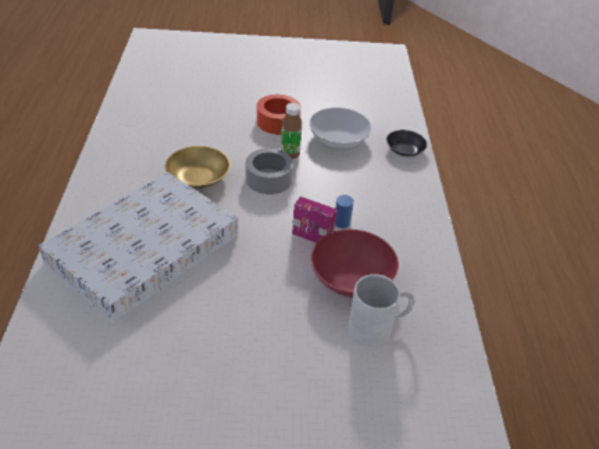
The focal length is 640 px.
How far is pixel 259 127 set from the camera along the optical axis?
1.598 metres

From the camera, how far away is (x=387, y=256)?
1.250m

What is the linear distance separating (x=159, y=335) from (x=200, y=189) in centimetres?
39.6

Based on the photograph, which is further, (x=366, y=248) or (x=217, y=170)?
(x=217, y=170)

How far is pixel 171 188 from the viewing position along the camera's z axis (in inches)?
52.60

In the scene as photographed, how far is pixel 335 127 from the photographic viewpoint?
5.292 ft

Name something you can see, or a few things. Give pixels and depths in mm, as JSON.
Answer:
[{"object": "bowl", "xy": [198, 166], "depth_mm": 1466}, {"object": "mug", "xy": [373, 320], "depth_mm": 1078}, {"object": "box", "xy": [138, 245], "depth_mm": 1211}]

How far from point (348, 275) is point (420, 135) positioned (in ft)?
1.647

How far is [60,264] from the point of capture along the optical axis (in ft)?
3.834

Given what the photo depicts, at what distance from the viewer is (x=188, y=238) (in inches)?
48.50

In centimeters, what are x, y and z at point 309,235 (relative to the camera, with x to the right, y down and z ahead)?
(2.0, 2.2, 130.5)

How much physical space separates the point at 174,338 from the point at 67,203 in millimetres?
431

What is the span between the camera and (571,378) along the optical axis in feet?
6.960

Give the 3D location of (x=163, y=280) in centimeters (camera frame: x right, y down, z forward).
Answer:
(-25.0, 10.2, 118.9)

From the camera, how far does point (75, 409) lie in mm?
1014

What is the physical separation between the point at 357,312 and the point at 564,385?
1.335 meters

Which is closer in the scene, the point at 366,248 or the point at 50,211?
the point at 366,248
